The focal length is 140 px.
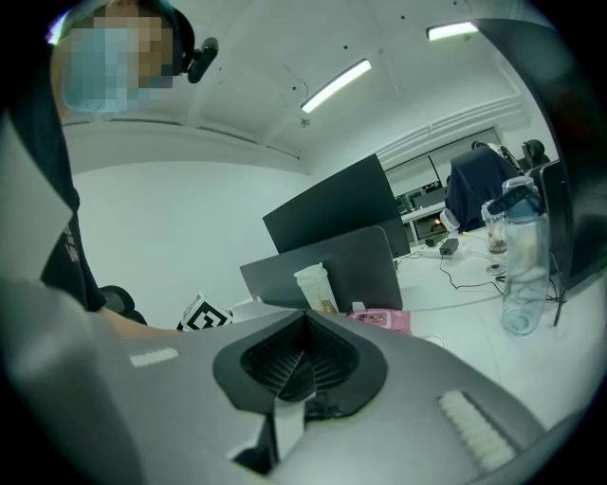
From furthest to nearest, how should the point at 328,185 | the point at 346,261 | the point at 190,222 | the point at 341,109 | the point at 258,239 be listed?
the point at 341,109 > the point at 258,239 > the point at 190,222 > the point at 328,185 > the point at 346,261

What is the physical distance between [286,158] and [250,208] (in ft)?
6.395

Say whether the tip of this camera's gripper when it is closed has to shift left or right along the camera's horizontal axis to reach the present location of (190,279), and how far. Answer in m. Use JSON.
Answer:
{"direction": "left", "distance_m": 1.176}

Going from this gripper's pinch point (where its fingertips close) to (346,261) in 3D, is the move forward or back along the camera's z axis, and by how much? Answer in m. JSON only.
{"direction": "forward", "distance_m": 0.266}

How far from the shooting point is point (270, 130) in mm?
2472

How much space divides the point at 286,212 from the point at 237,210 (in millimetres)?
1502

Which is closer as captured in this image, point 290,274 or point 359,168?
point 359,168

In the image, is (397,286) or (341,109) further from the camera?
(341,109)

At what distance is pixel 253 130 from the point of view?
243.9 centimetres

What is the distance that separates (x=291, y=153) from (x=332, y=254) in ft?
12.296

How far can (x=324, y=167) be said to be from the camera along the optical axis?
316.4 centimetres

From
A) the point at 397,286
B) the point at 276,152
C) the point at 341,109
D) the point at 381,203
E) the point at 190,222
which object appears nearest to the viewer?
the point at 397,286

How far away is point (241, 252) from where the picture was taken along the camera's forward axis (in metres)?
1.713

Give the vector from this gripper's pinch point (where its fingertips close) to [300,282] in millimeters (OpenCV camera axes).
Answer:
(-7, 63, 272)

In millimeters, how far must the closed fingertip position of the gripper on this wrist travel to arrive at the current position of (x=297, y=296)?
468

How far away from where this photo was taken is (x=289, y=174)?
2.964 m

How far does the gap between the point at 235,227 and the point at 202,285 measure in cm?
81.8

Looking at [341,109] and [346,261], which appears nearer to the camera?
[346,261]

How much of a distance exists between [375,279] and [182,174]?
2.266 m

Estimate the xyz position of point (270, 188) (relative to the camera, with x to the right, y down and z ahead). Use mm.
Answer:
(-619, -935, 2443)

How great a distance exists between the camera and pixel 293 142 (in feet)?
10.189

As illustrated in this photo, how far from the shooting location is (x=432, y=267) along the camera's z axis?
0.442 meters

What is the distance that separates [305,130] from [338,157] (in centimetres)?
97.9

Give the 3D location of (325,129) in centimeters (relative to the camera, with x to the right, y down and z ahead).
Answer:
(47.6, -259.0, 283.4)

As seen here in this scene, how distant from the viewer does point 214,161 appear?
1.807 metres

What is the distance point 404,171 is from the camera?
257.0 cm

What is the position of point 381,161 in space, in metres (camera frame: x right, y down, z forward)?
(1.527, -1.575, 2.455)
